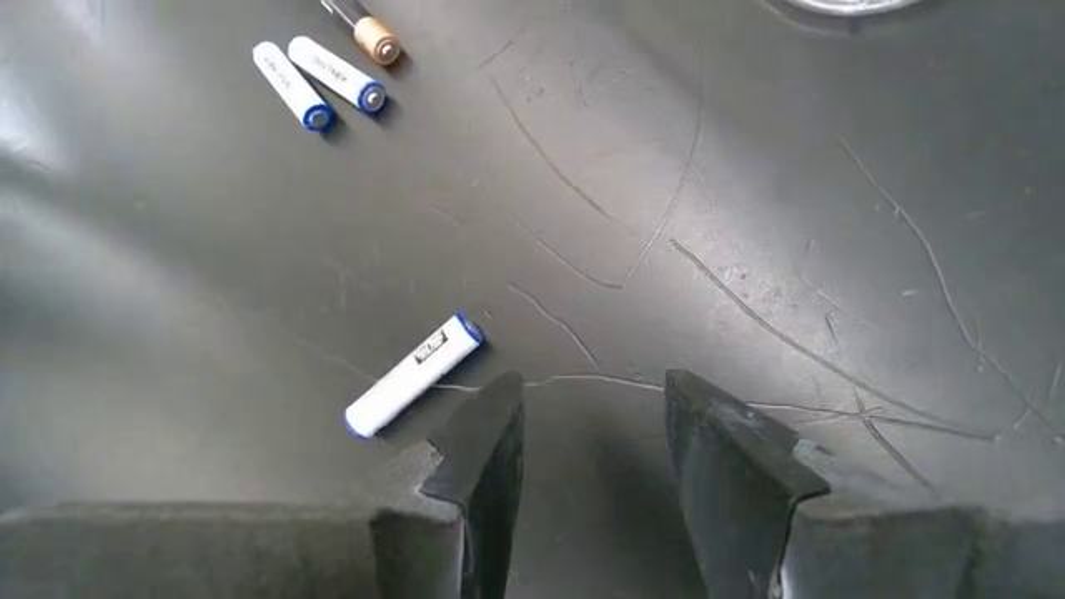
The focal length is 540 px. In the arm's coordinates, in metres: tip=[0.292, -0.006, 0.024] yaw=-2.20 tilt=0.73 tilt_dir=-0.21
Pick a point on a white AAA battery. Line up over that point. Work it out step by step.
White AAA battery: at (323, 65)
Where the gripper would land: (618, 408)
Error right in the picture ~ -0.091 m
Error up in the picture ~ 0.115 m
Picture right, in the arm's axes = (cos(yaw), sin(yaw)) = (cos(-2.20), sin(-2.20)) = (-0.589, -0.808)
Picture up, in the arm's axes = (-sin(yaw), cos(yaw)) = (0.808, -0.589)
Move = error right * picture right + error up * picture up = -0.091 * (-0.589, -0.808) + 0.115 * (0.808, -0.589) = (0.147, 0.006) m
Goal = tip + move = (0.292, -0.006) + (0.147, 0.006) = (0.439, 0.000) m
Length of the move = sqrt(0.147**2 + 0.006**2) = 0.147 m
Lined up before moving (within 0.02 m)? 0.147 >= 0.02, so no
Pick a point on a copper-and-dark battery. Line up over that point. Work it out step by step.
Copper-and-dark battery: at (375, 39)
Where the gripper would land: (618, 408)
Error right in the picture ~ -0.071 m
Error up in the picture ~ 0.121 m
Picture right, in the arm's axes = (cos(yaw), sin(yaw)) = (cos(-2.20), sin(-2.20)) = (-0.589, -0.808)
Picture up, in the arm's axes = (-sin(yaw), cos(yaw)) = (0.808, -0.589)
Move = error right * picture right + error up * picture up = -0.071 * (-0.589, -0.808) + 0.121 * (0.808, -0.589) = (0.140, -0.014) m
Goal = tip + move = (0.292, -0.006) + (0.140, -0.014) = (0.432, -0.020) m
Length of the move = sqrt(0.140**2 + (-0.014)**2) = 0.141 m
Lined up before moving (within 0.02 m)? 0.141 >= 0.02, so no
